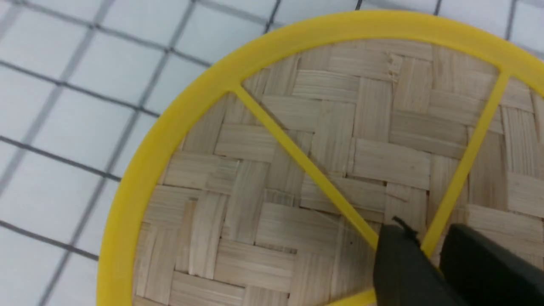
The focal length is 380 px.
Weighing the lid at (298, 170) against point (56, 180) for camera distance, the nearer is the lid at (298, 170).
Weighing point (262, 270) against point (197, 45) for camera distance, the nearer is point (262, 270).
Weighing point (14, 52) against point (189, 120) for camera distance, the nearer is point (189, 120).
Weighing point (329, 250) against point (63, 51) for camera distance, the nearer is point (329, 250).
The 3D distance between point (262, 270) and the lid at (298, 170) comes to 3.7 cm.
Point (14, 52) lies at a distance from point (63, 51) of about 2.8 cm.
